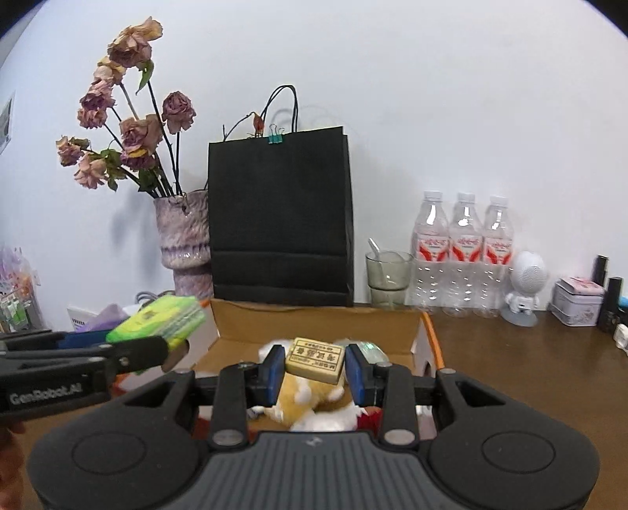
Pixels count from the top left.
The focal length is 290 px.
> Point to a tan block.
column 315, row 359
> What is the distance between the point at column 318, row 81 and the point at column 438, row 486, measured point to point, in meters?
The distance is about 0.597 meters.
